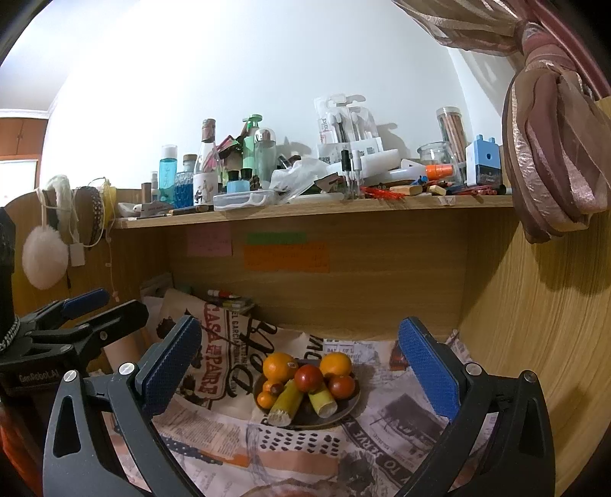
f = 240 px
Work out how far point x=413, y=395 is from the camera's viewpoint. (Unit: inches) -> 13.3 in
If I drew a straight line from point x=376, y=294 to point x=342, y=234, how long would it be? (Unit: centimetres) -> 15.2 cm
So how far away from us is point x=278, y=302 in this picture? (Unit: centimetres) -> 55.8 cm
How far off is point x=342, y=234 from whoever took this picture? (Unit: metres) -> 0.491 m
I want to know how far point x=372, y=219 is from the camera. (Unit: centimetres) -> 46.8 cm
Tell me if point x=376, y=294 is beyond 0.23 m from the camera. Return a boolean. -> True
